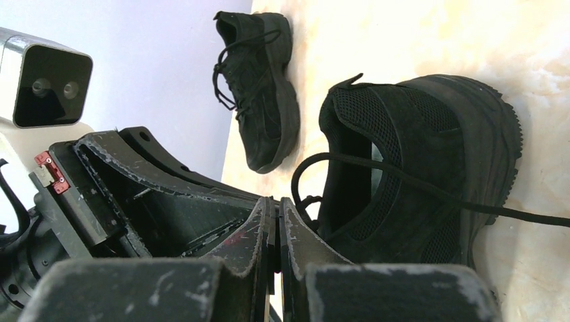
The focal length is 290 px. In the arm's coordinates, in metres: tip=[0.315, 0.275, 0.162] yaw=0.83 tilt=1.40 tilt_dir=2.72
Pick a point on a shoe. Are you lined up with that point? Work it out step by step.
Shoe: at (256, 33)
Going straight down, the gripper lands at: (352, 211)
Gap right in the image ≈ -0.201 m
Gap up in the image ≈ 0.308 m
Image right, in the arm's axes = (cos(yaw), sin(yaw)) = (cos(0.83), sin(0.83)) = (0.675, 0.738)
Image up, in the arm's axes = (-sin(yaw), cos(yaw)) = (-0.738, 0.675)
Move = gap right * image right + gap up * image up = -0.201 * (0.675, 0.738) + 0.308 * (-0.738, 0.675) = (-0.363, 0.060) m
Target = tip + move = (0.315, 0.275) + (-0.363, 0.060) = (-0.048, 0.335) m
Length of the move = sqrt((-0.363)^2 + 0.060^2) = 0.368 m
Lined up (within 0.02 m)? 0.368 >= 0.02, so no
